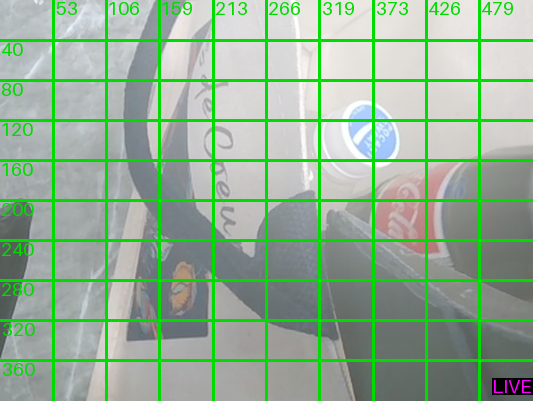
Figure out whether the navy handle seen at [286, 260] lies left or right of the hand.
right

